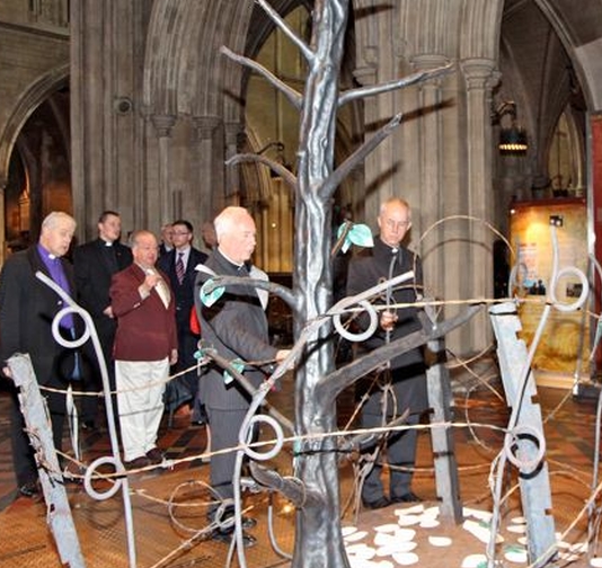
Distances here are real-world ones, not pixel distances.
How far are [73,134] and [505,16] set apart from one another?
31.3 ft

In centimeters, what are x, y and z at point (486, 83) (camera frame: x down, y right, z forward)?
(-184, 171, 713)

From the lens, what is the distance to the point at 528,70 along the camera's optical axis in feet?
55.2

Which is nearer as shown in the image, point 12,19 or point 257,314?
point 257,314

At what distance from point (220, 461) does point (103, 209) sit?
24.6 ft

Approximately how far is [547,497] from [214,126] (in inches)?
354

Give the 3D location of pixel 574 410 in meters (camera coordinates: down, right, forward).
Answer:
(0.96, 2.08, 5.90)

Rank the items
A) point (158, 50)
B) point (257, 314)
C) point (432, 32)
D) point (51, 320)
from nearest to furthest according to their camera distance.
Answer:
point (257, 314) < point (51, 320) < point (432, 32) < point (158, 50)

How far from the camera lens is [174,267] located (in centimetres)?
570

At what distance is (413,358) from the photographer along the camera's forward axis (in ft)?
11.2

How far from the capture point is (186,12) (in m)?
10.0

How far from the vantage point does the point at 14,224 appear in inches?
1018

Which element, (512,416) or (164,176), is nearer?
(512,416)

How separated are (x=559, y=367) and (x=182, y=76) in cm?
594

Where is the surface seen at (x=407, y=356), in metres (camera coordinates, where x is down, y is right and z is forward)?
(0.32, 0.46, 3.38)

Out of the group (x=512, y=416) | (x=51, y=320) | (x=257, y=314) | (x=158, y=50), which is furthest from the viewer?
(x=158, y=50)

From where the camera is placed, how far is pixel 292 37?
6.13ft

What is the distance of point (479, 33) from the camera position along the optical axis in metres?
7.08

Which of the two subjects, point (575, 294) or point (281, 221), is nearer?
point (575, 294)

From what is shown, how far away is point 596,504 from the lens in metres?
3.13

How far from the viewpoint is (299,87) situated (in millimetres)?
21386

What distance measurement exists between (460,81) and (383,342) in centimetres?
439

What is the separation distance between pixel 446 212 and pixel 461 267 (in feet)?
1.69
